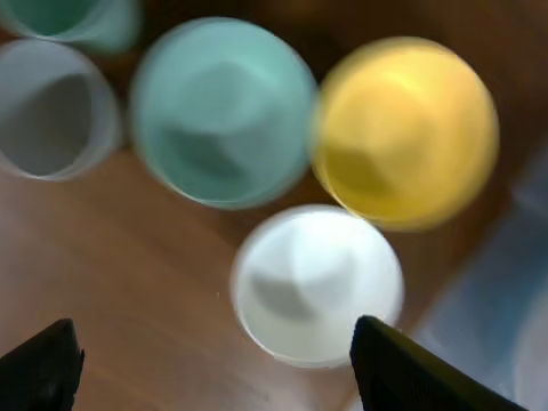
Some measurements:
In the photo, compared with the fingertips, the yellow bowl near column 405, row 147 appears higher.
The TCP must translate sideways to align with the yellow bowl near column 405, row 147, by 148 millimeters to the right.
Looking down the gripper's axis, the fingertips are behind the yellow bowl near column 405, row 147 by 215 millimeters.
